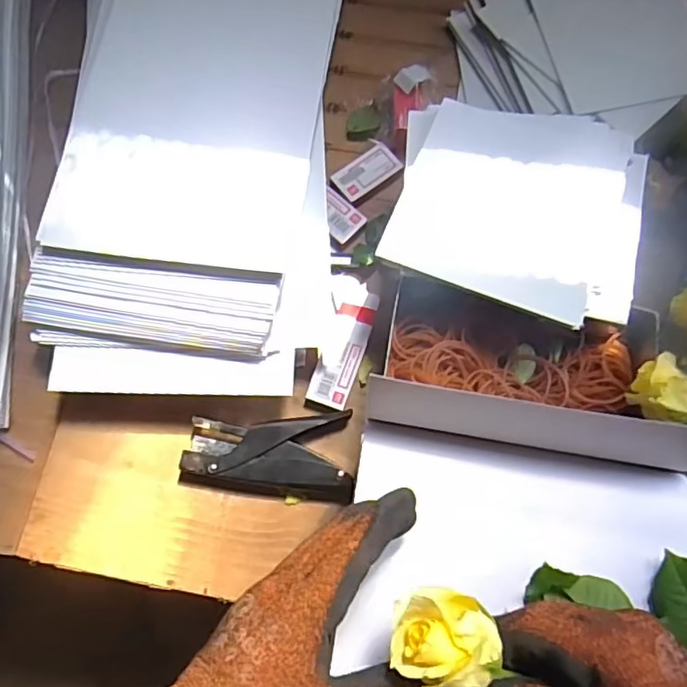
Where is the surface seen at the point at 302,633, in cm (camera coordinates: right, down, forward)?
(-1.9, 13.4, 26.5)

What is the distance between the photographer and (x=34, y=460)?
0.521 metres

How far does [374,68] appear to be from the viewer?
25.44 inches

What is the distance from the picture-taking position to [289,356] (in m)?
0.496

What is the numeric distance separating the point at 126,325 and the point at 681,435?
0.422m

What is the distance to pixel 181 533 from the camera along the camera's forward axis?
0.503m

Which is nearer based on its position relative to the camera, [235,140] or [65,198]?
[65,198]

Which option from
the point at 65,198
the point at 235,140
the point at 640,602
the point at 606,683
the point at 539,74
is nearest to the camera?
the point at 606,683

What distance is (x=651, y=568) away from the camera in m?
0.343

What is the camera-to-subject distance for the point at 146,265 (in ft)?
1.637

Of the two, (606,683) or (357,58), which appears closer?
(606,683)

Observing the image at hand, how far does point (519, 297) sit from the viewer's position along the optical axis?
0.439 metres

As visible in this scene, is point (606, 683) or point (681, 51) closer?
point (606, 683)

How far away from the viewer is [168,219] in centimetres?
49.7

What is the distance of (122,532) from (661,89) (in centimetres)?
68.9

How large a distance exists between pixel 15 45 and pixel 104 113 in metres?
0.188

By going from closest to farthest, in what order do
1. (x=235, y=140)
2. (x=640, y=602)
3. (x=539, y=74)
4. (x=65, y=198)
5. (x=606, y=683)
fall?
(x=606, y=683)
(x=640, y=602)
(x=65, y=198)
(x=235, y=140)
(x=539, y=74)

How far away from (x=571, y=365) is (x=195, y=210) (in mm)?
345

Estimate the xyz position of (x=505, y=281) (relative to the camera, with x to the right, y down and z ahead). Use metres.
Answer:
(0.125, -0.047, 0.443)

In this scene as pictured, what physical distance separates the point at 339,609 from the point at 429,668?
4.9 cm

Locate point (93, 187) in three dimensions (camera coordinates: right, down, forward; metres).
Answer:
(-0.214, -0.133, 0.491)

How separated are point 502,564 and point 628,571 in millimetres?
74

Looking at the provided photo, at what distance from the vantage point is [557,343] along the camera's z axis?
48.6 centimetres
